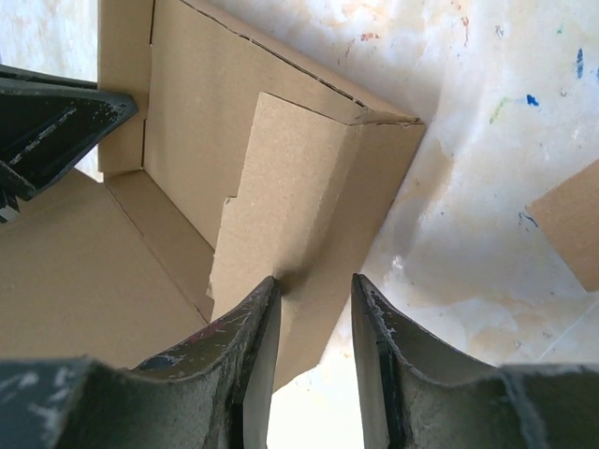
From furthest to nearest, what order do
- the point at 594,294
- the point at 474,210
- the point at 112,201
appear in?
the point at 112,201 → the point at 474,210 → the point at 594,294

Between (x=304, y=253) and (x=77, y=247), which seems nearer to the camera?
(x=304, y=253)

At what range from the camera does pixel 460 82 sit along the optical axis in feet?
0.40

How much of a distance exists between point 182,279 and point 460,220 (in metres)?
0.16

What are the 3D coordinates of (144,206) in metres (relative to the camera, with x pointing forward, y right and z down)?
(0.271, -0.100, -0.012)

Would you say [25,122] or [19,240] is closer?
[25,122]

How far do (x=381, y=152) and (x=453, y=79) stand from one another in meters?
0.03

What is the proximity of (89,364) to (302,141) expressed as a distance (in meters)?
0.10

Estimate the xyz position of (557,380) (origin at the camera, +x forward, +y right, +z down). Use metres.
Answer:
(0.031, 0.021, 0.013)

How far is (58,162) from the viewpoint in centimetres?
25.3

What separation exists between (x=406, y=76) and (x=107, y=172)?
0.737 feet

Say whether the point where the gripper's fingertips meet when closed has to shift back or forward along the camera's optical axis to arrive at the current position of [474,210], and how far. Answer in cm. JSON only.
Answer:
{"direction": "back", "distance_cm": 2.2}

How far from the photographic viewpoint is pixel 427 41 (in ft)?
0.42

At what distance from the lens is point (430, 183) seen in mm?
136

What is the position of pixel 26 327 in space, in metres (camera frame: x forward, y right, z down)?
(0.211, -0.136, 0.052)

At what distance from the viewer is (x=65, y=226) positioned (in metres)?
0.26

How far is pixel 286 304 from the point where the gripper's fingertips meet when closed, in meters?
0.01

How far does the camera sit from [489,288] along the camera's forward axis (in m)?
0.13

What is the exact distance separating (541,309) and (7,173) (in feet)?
0.88

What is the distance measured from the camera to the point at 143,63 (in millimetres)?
256

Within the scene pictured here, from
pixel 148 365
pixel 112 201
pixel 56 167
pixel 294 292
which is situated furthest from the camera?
pixel 112 201

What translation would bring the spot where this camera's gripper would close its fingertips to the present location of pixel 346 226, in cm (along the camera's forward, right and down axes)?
(-1.0, 1.0, -2.1)

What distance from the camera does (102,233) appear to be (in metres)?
0.26

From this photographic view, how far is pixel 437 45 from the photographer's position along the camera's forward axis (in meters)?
0.12

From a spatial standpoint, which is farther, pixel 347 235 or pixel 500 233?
pixel 347 235

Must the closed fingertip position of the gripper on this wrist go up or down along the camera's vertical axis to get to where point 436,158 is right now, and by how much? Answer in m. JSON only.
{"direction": "up", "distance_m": 0.044}
